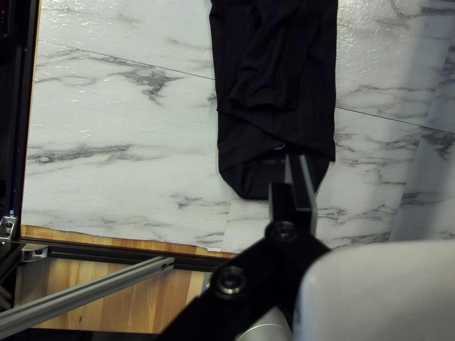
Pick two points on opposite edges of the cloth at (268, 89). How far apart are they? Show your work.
Actual size ≈ 18.6 cm
Endpoints: (216, 89), (335, 89)
Size in the image = 335 - 216 = 119 px
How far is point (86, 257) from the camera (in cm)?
54.9
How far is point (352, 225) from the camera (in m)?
0.635
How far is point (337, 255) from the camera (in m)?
0.079
